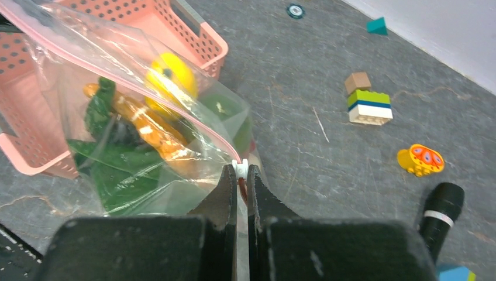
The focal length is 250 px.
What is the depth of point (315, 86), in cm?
47.3
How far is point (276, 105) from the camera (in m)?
0.445
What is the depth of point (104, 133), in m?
0.185
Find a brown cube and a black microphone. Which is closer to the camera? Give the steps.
Brown cube: pixel (357, 82), depth ~ 45.6 cm
Black microphone: pixel (445, 199), depth ~ 39.3 cm
Comparison: 39.3 < 45.6
Answer: black microphone
